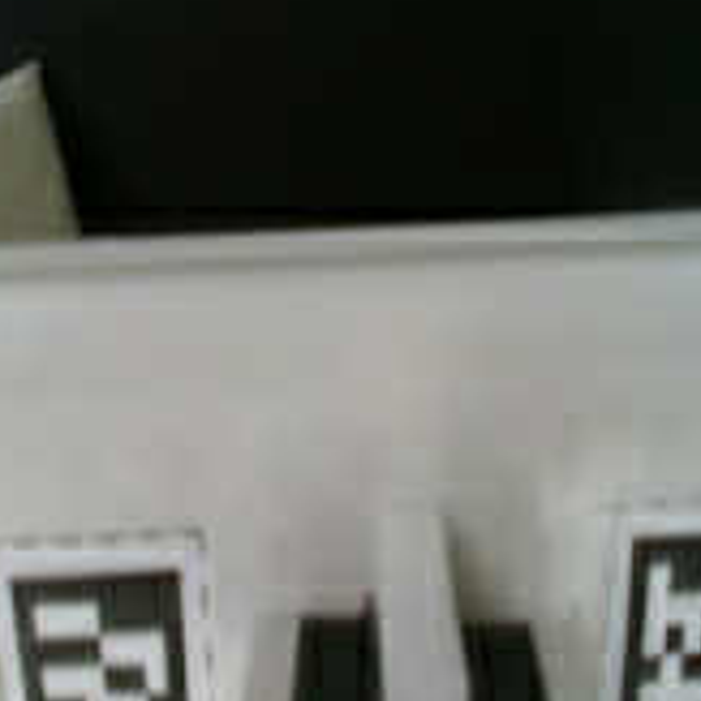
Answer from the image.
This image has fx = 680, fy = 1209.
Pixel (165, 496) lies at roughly 10.4 cm from the camera.
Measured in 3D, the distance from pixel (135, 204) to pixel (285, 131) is 3.0 cm.
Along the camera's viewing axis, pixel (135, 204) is 13.1 cm out.
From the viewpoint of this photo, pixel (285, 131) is 13.0 cm away.
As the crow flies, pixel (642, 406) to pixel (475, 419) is 2.6 cm.
